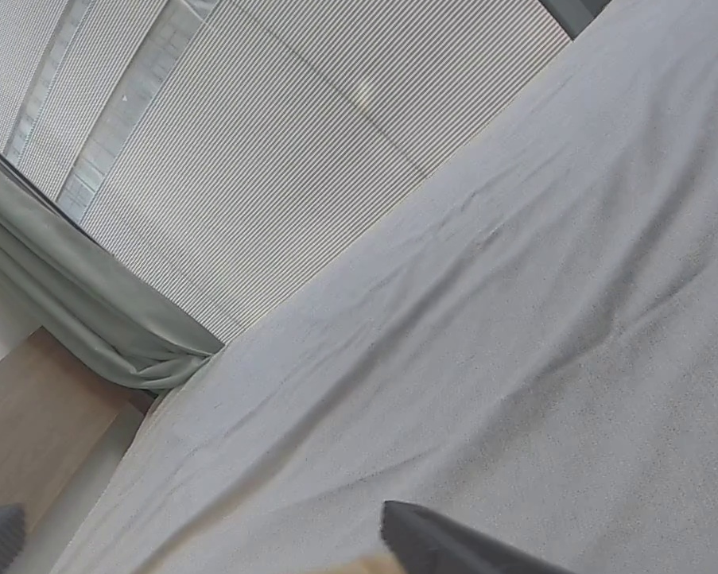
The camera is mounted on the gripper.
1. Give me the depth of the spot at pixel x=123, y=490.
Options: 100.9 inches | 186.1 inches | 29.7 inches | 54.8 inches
29.7 inches
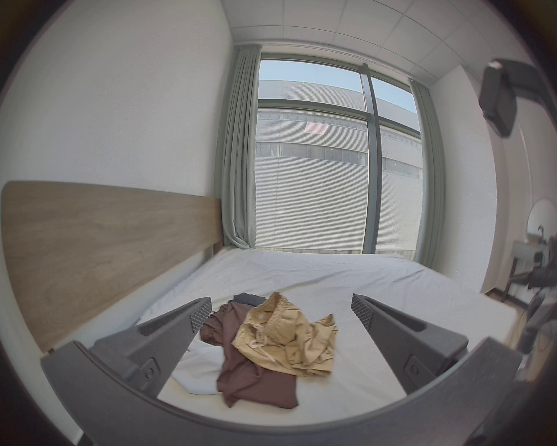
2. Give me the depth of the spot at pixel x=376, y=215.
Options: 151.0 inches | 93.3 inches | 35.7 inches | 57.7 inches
57.7 inches
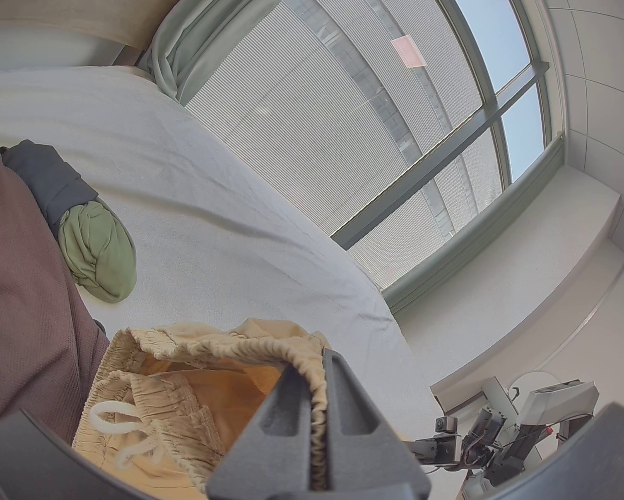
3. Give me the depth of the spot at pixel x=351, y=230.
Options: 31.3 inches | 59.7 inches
59.7 inches
